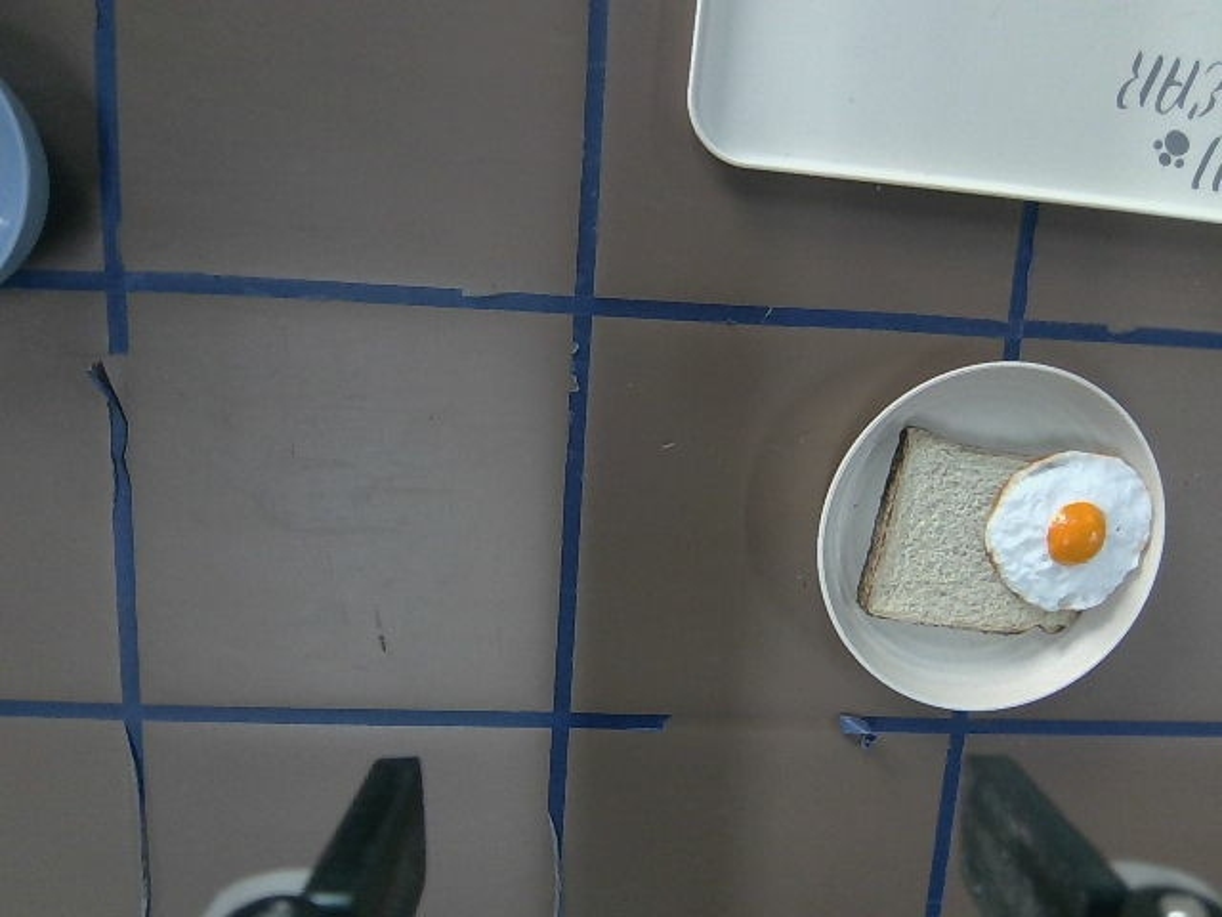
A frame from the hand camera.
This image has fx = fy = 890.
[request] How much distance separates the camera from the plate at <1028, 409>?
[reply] That's 49.2 cm.
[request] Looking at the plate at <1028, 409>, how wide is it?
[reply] About 19.7 cm, judging by the image.
